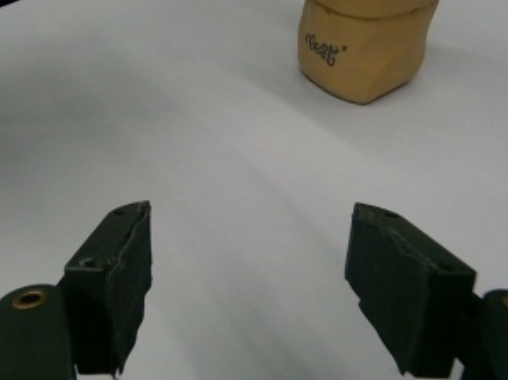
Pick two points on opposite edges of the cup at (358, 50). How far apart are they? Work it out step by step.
Real size ~ 7.9 cm
Endpoints: (298, 50), (423, 50)
Apparent size = 423 - 298 = 125 px
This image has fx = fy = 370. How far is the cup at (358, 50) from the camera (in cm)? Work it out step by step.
Distance = focal length * real size / apparent size = 370 * 7.9 / 125 = 23.4 cm
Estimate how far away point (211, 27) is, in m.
0.342
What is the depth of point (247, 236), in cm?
19.5
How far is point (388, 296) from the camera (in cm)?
8.3
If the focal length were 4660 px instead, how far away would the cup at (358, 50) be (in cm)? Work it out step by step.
Distance = focal length * real size / apparent size = 4660 * 7.9 / 125 = 294.5 cm
